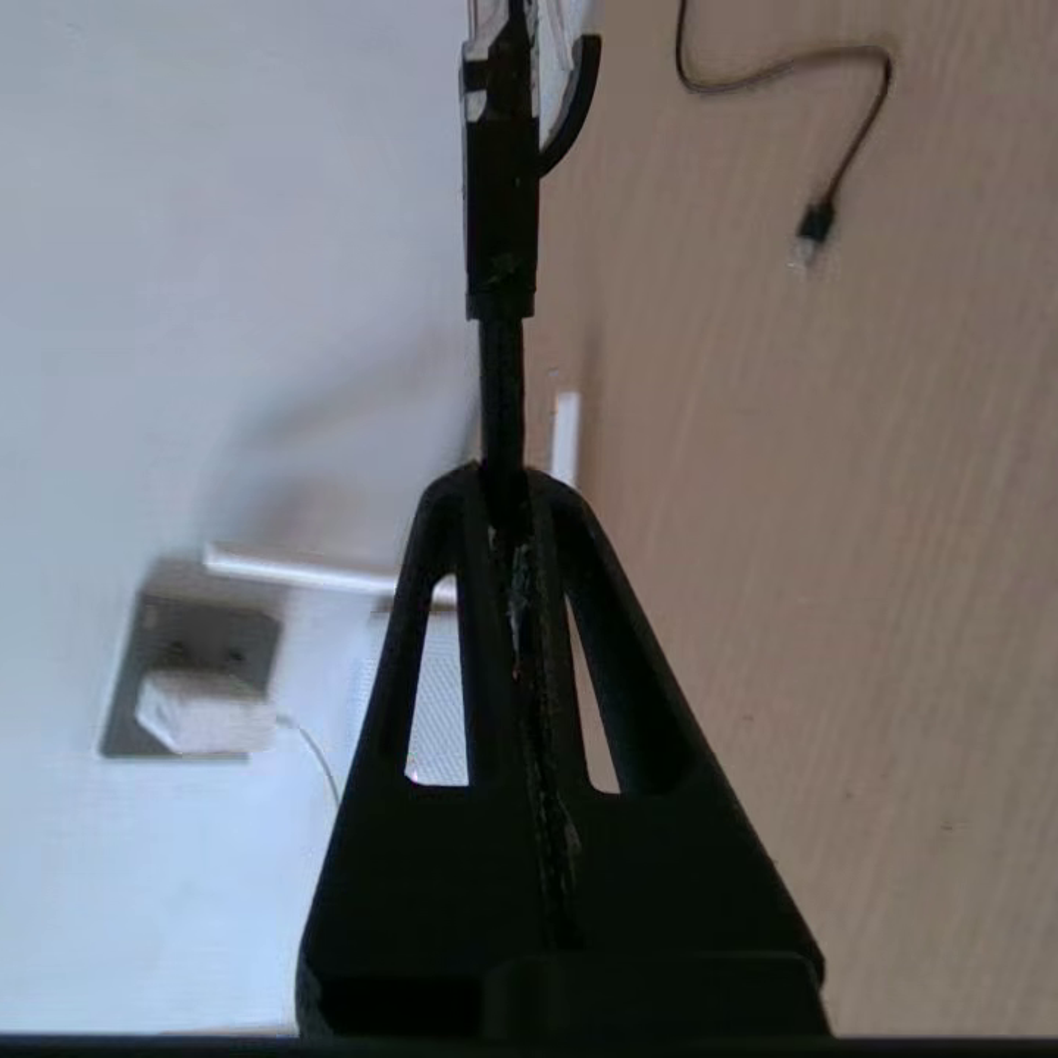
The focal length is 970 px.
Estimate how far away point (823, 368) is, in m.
0.439
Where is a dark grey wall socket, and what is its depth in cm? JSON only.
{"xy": [178, 635], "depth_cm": 50.2}
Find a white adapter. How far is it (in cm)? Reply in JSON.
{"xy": [199, 714], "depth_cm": 48.9}
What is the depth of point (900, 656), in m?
0.397
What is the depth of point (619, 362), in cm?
52.3
